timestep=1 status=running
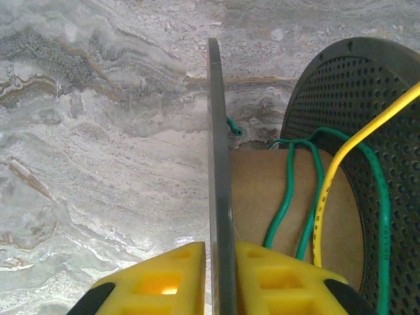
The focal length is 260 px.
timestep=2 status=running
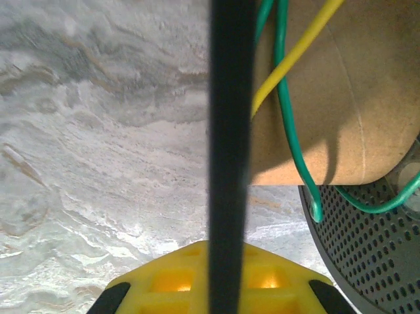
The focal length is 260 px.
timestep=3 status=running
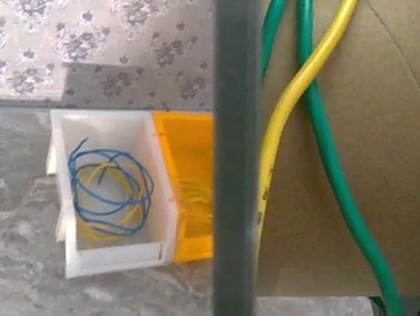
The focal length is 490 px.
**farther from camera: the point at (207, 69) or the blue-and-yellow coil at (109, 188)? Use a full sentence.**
Between the point at (207, 69) and the blue-and-yellow coil at (109, 188), the greater distance from the camera belongs to the point at (207, 69).

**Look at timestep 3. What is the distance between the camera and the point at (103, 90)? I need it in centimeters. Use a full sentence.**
The distance between the lens and the point at (103, 90) is 67.6 cm.

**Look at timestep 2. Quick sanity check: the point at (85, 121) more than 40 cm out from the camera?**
no

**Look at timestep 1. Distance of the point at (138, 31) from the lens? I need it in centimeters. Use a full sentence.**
The distance between the camera and the point at (138, 31) comes out to 22.0 cm.

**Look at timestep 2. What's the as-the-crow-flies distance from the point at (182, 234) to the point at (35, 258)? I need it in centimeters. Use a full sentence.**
A straight line from the point at (182, 234) to the point at (35, 258) would be 15.3 cm long.

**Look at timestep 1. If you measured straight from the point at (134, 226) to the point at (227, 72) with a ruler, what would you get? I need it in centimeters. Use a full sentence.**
Measured point to point, the point at (134, 226) and the point at (227, 72) are 17.1 cm apart.

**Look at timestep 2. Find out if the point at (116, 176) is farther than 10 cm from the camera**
yes

